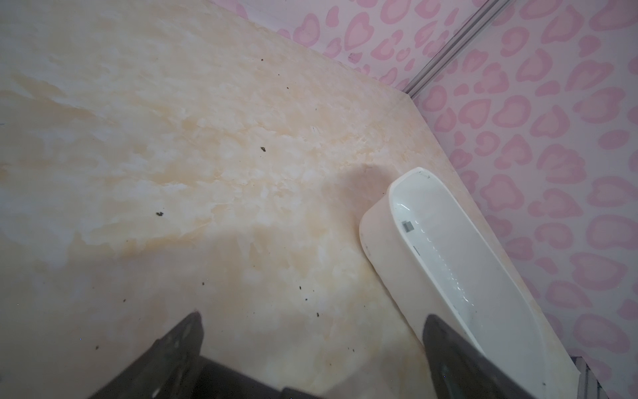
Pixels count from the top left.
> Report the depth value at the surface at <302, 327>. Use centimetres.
18.6cm
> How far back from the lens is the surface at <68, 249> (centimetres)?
13.3cm
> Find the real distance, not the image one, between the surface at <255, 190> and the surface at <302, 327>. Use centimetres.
12.5cm
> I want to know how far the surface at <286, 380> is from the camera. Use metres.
0.162m
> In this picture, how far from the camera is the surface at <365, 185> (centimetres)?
33.1cm
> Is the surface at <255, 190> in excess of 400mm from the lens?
no
